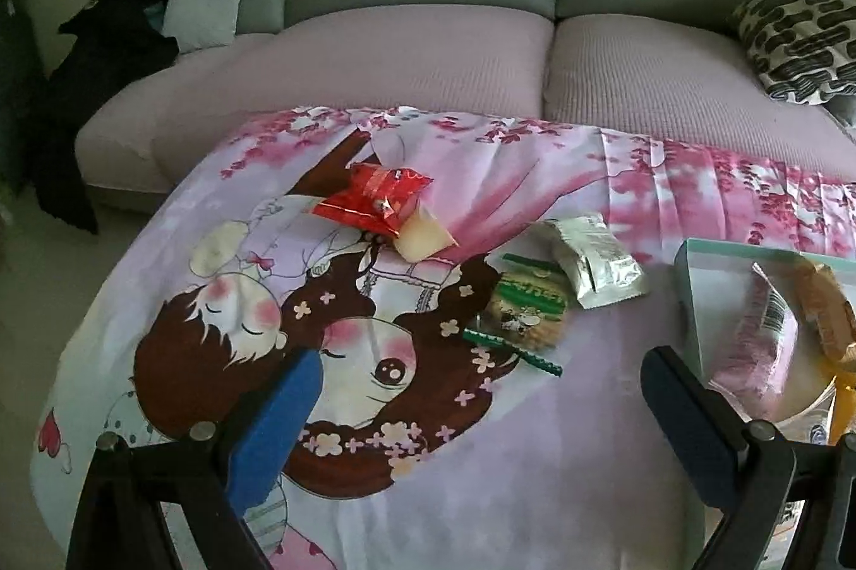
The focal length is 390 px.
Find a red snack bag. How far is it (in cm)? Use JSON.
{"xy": [373, 202], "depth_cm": 26.8}
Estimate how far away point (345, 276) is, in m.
0.276
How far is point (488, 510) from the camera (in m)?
0.172
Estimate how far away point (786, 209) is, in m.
0.308
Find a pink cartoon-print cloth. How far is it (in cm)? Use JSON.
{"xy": [535, 516], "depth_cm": 16.8}
